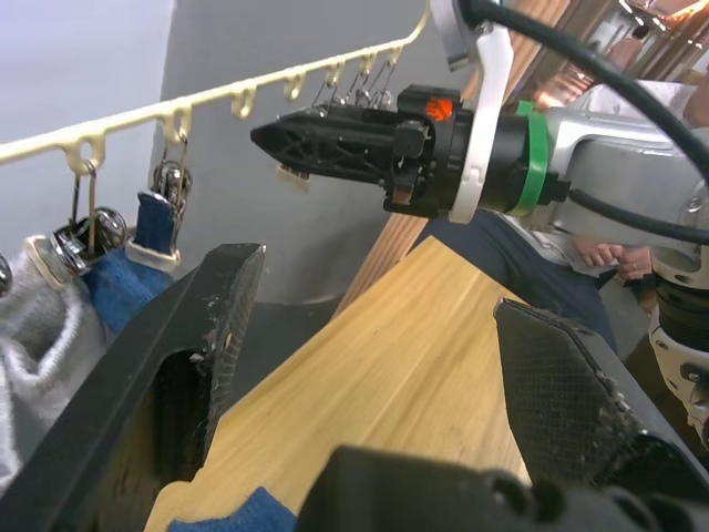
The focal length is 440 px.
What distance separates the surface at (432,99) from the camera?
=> ~19.1 centimeters
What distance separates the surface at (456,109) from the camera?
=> ~19.1 centimeters
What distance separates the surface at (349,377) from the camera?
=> ~45.6 centimeters
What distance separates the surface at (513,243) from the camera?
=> ~97.6 centimeters
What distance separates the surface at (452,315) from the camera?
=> ~58.0 centimeters
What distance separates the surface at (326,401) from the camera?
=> ~42.5 centimeters
